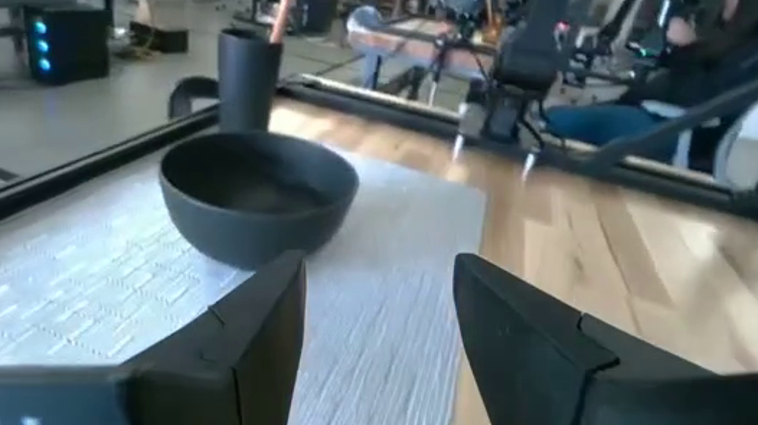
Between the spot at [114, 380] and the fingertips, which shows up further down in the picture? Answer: The spot at [114, 380].
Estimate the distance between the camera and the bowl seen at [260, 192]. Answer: 438 millimetres.
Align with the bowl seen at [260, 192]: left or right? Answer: Left.
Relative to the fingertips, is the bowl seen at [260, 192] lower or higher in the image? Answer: Higher.
